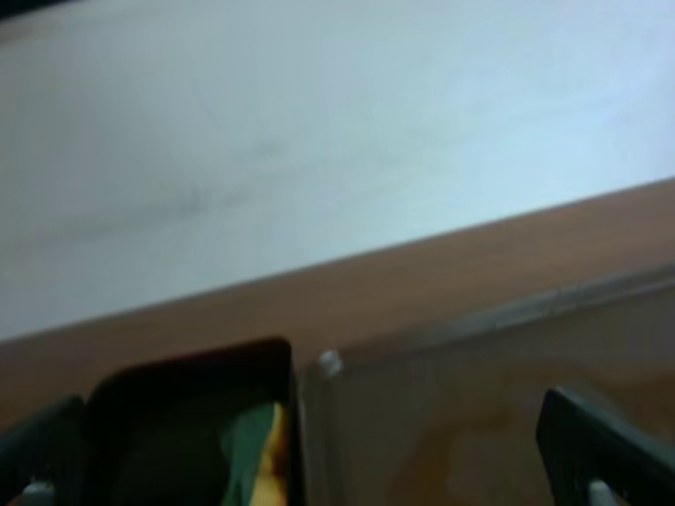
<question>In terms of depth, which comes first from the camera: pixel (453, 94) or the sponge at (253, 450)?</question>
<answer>the sponge at (253, 450)</answer>
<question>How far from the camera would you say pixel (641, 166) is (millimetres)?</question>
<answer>It's 631 millimetres away.</answer>
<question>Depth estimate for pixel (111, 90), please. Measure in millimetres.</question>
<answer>Somewhere near 512 millimetres.</answer>
